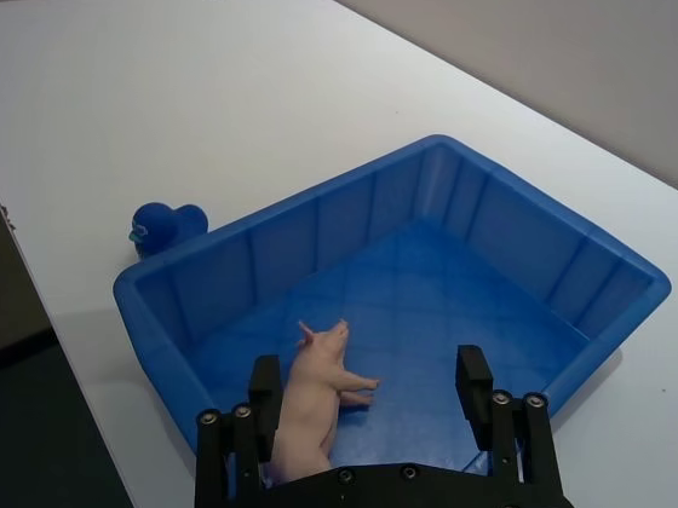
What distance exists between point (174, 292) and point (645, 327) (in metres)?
0.305

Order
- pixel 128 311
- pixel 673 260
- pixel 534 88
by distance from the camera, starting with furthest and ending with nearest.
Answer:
pixel 534 88 → pixel 673 260 → pixel 128 311

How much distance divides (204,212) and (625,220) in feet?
1.136

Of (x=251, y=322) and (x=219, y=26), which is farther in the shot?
(x=219, y=26)

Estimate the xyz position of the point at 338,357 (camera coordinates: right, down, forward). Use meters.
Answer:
(0.000, 0.056, 0.258)

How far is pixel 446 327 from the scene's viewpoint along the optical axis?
1.006ft

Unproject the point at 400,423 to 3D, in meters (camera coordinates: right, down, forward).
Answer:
(0.034, 0.093, 0.262)

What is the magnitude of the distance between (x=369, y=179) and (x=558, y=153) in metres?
0.259

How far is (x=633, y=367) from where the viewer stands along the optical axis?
11.69 inches

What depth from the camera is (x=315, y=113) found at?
0.481m

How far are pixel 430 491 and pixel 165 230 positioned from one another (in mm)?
253

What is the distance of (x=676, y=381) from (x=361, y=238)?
0.724 ft

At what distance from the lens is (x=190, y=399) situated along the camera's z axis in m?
0.190

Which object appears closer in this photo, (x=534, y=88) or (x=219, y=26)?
(x=534, y=88)

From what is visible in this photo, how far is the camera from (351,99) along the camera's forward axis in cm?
50.3

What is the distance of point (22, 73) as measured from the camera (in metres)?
0.488

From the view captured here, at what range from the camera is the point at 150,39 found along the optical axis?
0.563 metres

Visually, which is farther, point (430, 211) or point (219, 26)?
point (219, 26)

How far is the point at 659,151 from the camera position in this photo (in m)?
0.442

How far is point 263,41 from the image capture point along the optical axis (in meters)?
0.582

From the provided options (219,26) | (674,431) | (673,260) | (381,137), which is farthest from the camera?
(219,26)

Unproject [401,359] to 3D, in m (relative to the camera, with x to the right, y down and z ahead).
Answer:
(0.038, 0.064, 0.289)

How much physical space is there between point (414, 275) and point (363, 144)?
0.551 ft
